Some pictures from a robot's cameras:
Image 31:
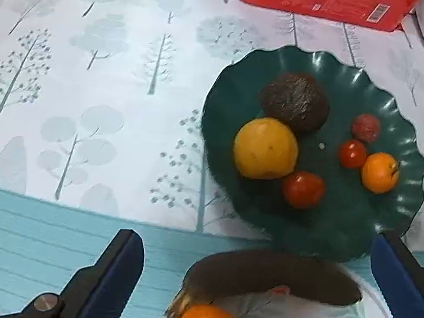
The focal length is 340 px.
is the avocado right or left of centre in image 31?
right
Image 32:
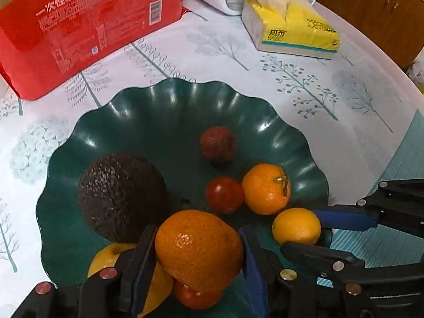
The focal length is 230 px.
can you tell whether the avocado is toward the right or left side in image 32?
left
